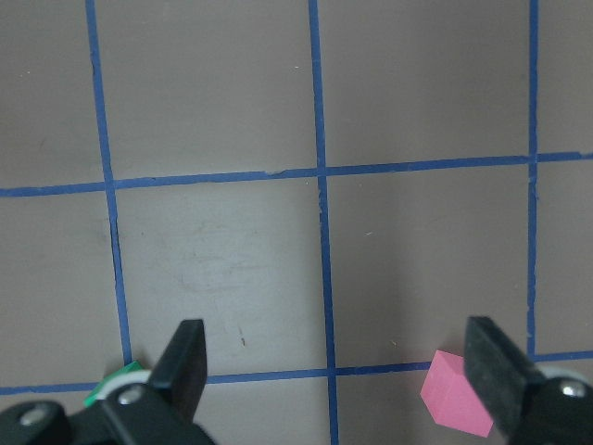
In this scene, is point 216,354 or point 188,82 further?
point 216,354

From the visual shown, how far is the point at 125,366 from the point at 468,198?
43.8 cm

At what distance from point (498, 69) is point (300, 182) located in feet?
0.818

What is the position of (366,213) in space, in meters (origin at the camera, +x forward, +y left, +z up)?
(0.488, -0.070, 0.009)

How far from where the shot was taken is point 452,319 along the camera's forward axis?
50.4 centimetres

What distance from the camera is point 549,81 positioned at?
18.70 inches

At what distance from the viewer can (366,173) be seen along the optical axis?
48.3cm

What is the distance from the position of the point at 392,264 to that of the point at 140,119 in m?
0.323

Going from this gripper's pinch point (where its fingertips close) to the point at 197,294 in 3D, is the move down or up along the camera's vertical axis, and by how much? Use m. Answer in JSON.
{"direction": "down", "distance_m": 0.045}

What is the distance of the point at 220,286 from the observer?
19.49 inches

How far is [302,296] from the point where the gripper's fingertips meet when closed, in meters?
0.342

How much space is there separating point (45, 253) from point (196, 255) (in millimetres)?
170

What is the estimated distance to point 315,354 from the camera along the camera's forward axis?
1.661 feet

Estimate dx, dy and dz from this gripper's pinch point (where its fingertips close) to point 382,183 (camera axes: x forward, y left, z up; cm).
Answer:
(32.5, -7.6, 8.1)

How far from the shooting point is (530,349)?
0.510 meters

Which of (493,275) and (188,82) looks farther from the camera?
(493,275)

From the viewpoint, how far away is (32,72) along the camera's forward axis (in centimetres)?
46.4

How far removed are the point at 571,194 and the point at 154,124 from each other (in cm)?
47.3

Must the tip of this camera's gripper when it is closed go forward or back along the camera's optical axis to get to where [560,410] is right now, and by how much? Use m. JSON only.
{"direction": "back", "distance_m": 0.069}

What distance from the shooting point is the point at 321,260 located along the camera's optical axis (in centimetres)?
49.3

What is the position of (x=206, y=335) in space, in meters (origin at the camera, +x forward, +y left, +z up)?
(0.501, 0.113, -0.132)

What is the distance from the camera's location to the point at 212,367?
506 millimetres

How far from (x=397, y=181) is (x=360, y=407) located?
10.64 inches

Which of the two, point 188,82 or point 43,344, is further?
point 43,344

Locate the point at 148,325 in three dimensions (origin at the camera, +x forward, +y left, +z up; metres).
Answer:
(0.499, 0.179, -0.120)
